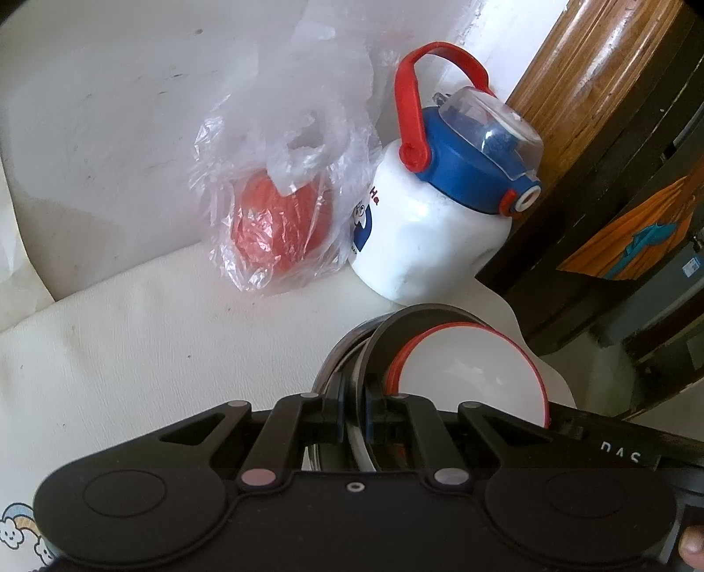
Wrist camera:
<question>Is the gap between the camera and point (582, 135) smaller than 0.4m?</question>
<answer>yes</answer>
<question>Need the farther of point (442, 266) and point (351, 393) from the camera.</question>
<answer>point (442, 266)</answer>
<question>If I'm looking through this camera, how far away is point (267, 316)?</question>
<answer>0.216m</answer>
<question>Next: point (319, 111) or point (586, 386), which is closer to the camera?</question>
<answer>point (319, 111)</answer>
